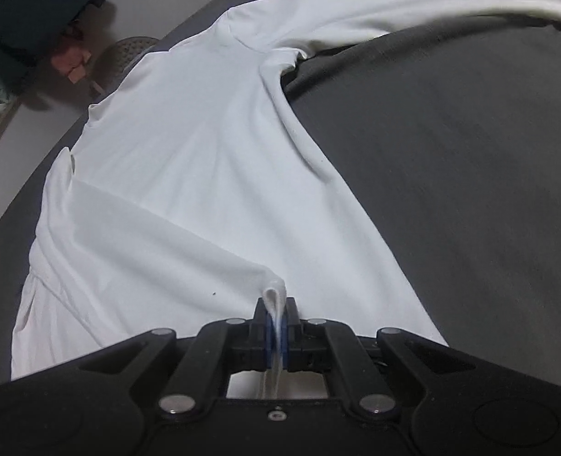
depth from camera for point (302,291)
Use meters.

Looks like 0.171 meters.

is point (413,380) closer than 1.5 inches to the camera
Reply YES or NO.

NO

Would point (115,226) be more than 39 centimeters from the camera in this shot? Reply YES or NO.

NO

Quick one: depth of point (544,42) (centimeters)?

About 15.1 centimeters from the camera.

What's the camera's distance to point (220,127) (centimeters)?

Maybe 26.9 centimeters.

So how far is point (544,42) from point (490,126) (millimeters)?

They're about 95 millimeters apart.

